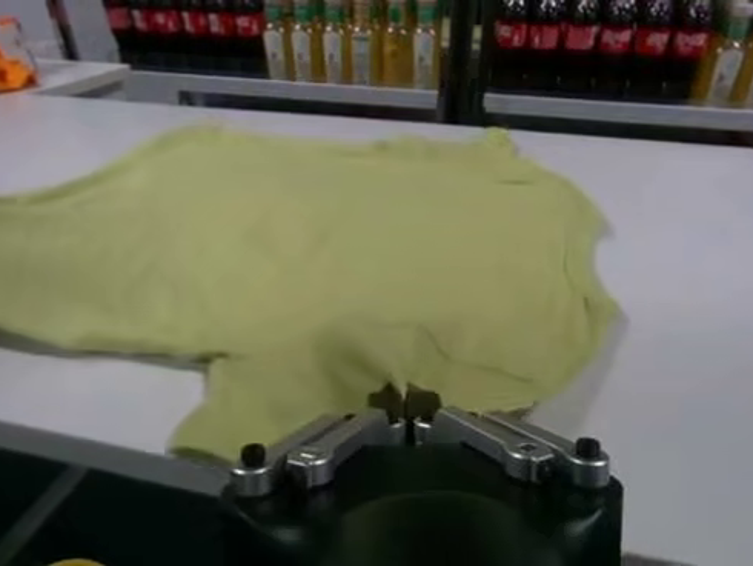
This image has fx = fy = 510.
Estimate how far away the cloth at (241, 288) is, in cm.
39.1
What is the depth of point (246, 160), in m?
0.539
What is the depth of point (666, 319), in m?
0.353
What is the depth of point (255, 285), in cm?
36.2
